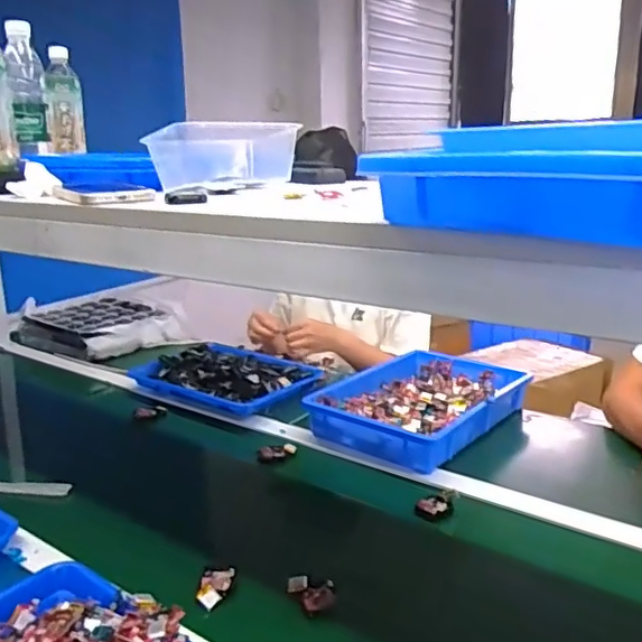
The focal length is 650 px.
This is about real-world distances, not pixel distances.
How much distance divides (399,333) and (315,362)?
19.1 centimetres

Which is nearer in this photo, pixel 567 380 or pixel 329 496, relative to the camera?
pixel 329 496

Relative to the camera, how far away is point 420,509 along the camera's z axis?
0.831 m

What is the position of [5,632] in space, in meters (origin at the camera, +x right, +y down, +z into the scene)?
(-0.287, 0.282, 0.580)

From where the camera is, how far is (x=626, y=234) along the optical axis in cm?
30.6

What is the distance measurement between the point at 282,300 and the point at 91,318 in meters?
0.449

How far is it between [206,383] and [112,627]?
63.9cm

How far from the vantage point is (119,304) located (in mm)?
1575

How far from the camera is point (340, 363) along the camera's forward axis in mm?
1334

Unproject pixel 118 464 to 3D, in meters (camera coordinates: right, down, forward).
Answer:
(-0.292, 0.206, 0.922)

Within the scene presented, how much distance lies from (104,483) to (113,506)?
35mm

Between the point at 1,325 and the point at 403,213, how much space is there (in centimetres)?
142.3

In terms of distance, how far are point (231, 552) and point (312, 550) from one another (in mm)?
159

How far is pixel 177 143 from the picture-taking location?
66.0cm

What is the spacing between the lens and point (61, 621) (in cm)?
53.9

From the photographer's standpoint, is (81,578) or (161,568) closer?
(81,578)

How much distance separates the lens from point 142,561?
933 mm

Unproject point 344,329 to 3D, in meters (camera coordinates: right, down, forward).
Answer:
(0.046, 0.018, 1.329)

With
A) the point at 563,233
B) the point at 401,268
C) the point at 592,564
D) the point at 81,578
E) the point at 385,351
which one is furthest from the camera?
the point at 385,351

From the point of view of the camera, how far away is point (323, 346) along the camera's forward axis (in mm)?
1314

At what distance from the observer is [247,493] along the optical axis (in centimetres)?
107.8

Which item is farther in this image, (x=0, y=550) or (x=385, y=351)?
(x=385, y=351)

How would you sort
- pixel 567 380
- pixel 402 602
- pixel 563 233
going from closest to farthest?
pixel 563 233 < pixel 402 602 < pixel 567 380
